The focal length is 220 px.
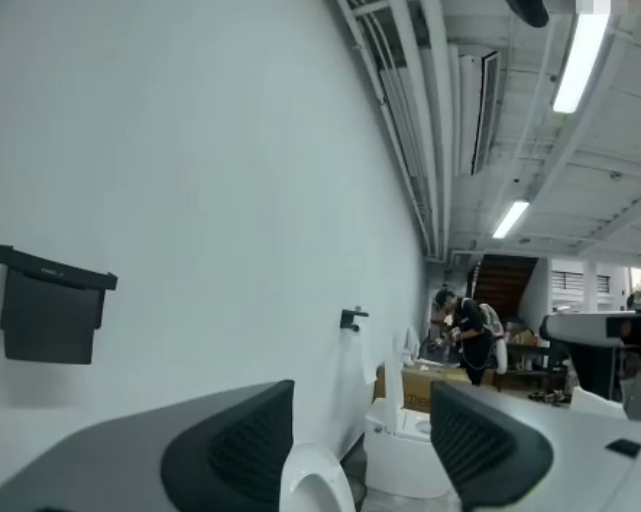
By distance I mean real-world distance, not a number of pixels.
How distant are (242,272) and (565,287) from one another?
6.03 meters

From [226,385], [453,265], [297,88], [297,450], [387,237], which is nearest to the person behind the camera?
[297,450]

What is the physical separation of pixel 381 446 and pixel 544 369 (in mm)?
4252

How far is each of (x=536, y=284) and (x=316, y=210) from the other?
17.403ft

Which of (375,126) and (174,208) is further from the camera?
(375,126)

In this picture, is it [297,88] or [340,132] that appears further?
[340,132]

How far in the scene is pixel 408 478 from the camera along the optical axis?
808 mm

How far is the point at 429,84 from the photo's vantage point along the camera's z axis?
1.13m

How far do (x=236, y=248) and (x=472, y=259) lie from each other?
17.157 feet

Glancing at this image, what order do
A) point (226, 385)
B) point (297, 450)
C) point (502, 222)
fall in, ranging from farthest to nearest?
point (502, 222) > point (226, 385) > point (297, 450)

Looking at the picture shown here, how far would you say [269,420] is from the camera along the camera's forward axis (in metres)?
0.07

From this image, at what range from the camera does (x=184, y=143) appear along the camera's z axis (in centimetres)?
43.1

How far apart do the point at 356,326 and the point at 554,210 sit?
349.6cm

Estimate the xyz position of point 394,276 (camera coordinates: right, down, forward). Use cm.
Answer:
(73.0, 20.4, 207.7)

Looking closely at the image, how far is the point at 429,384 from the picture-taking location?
1448 millimetres

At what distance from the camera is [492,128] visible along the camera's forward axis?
145.4 centimetres

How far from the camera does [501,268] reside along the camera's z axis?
4076 millimetres

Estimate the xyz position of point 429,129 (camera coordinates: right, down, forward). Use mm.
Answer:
(769, -975, 1408)

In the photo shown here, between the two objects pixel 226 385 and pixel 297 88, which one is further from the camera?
pixel 297 88

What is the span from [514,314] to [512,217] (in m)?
3.47

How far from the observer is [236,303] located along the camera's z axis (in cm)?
56.8

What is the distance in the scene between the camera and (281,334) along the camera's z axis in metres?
0.72

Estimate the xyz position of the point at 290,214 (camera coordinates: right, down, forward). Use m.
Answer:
(-0.104, -0.140, 0.751)
